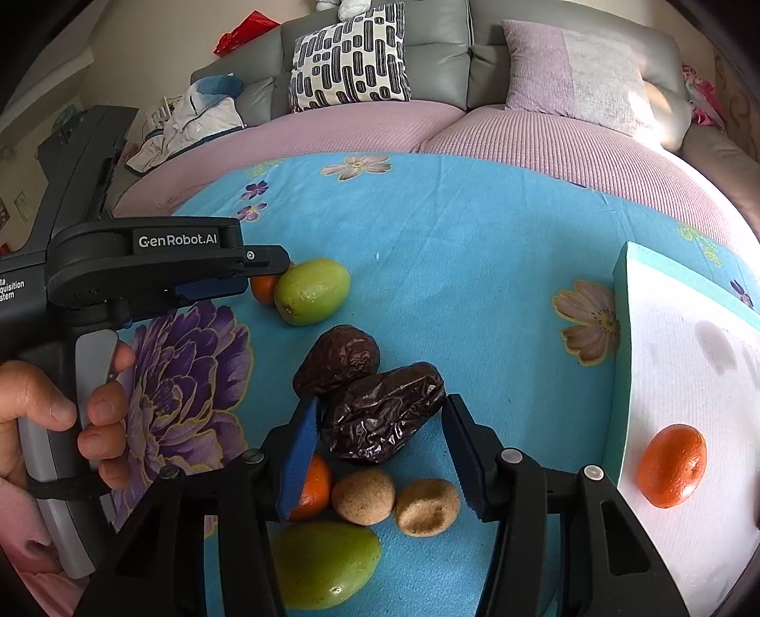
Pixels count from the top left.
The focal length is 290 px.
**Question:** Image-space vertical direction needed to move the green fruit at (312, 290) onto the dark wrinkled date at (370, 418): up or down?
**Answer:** down

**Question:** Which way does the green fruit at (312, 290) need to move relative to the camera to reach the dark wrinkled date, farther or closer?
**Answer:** closer

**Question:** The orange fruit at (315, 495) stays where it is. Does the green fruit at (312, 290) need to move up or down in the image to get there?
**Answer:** down

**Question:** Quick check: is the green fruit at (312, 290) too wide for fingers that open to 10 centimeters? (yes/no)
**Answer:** no

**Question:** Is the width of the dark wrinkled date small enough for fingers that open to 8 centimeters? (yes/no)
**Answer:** yes

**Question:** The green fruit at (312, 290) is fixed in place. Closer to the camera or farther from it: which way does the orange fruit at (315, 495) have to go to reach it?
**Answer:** farther

